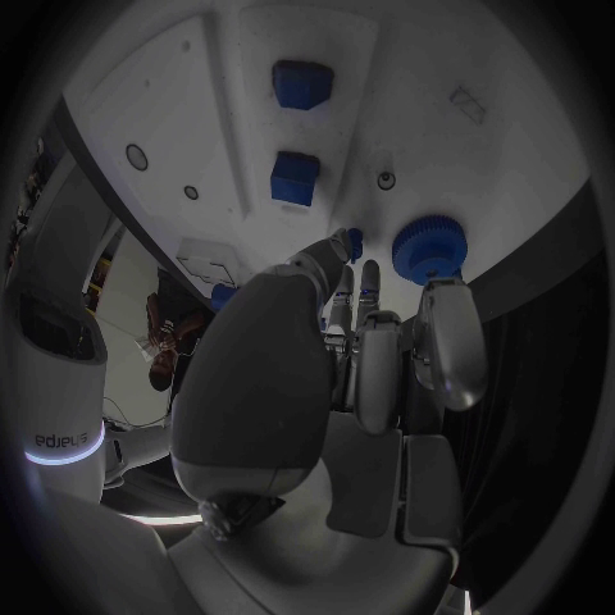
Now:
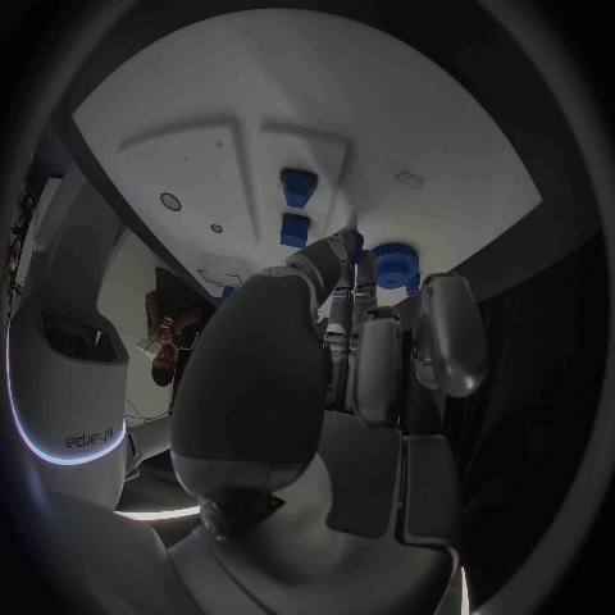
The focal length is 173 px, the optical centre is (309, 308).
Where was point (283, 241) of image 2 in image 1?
[276, 190]
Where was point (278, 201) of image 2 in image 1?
[269, 128]
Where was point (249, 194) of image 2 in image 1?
[228, 127]
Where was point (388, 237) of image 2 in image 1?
[428, 207]
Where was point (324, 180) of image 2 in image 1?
[344, 81]
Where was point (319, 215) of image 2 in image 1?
[335, 153]
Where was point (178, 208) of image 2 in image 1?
[145, 165]
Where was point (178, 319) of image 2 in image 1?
[180, 324]
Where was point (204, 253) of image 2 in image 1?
[186, 237]
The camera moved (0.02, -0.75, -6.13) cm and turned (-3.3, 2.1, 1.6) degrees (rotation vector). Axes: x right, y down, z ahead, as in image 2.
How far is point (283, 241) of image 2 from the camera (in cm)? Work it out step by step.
In image 1: (276, 190)
Lens distortion: too large to triangulate
Depth by eye ≈ 13.6 cm
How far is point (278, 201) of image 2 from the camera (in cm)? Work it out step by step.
In image 1: (269, 128)
Lens distortion: too large to triangulate
Depth by eye ≈ 12.3 cm
